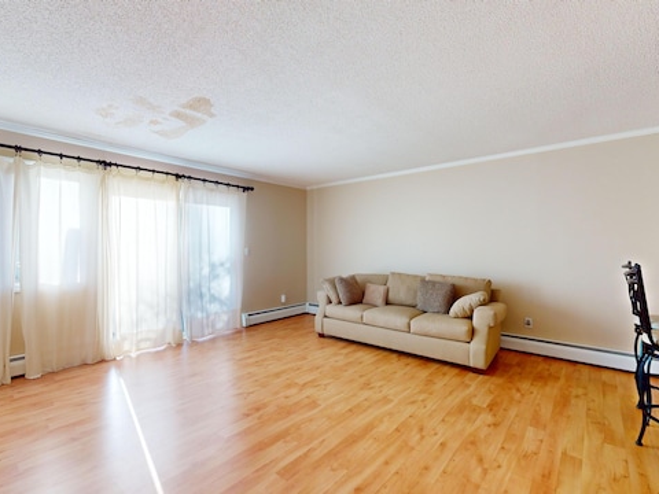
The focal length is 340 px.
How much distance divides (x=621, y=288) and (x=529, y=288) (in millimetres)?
786

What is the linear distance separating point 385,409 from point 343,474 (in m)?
0.88

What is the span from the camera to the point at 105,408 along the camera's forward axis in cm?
247

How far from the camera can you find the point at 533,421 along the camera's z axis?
106 inches

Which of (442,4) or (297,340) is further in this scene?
(297,340)

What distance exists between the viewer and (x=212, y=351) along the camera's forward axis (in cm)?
392

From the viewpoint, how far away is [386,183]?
18.0 ft

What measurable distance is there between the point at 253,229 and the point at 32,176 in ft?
9.68

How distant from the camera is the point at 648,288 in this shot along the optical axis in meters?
3.77

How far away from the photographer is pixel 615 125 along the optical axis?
358 centimetres

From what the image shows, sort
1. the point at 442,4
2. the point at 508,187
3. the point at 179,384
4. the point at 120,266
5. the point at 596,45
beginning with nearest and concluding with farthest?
1. the point at 442,4
2. the point at 596,45
3. the point at 179,384
4. the point at 120,266
5. the point at 508,187

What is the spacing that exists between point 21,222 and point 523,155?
553 cm

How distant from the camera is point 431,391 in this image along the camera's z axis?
10.3 feet

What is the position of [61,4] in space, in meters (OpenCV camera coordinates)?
(-1.29, -1.16, 1.45)

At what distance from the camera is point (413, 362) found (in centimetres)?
388

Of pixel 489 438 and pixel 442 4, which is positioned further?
pixel 489 438

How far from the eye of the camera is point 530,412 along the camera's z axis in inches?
112

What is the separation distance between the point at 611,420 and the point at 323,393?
2.13 metres

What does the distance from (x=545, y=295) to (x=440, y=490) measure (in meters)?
3.14

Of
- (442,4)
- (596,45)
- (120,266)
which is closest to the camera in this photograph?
(442,4)

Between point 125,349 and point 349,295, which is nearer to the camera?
point 125,349

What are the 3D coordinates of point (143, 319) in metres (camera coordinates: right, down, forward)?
(-2.28, 0.88, 3.82)

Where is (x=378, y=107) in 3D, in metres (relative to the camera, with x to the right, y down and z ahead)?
(0.38, -1.16, 2.86)
